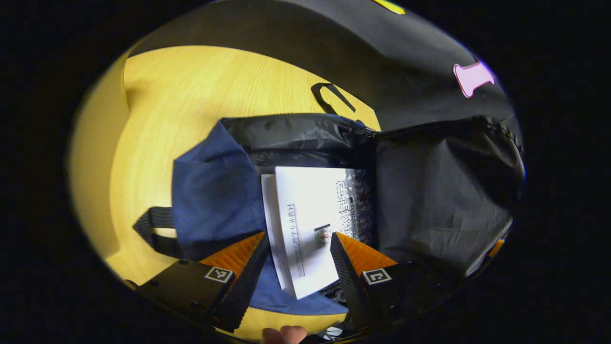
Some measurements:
How far away does the point at [341, 275] sit from the point where this was shot? Around 0.092 m
the depth at the open navy fabric schoolbag at [210, 191]? Around 0.121 m
The open navy fabric schoolbag at [210, 191] to the point at [236, 158], how far? Around 0.044 m
Where along the depth axis is the point at [198, 91], counting from the camera? Around 0.148 m
Identify the one closer to the camera: the point at [369, 109] or the point at [259, 256]. The point at [259, 256]
need distance the point at [366, 254] to the point at [369, 109] Around 0.514 m
How far does the camera sit from the point at [199, 105]? Around 0.149 m
need distance the point at [198, 91] to the point at [259, 256] Around 0.249 m
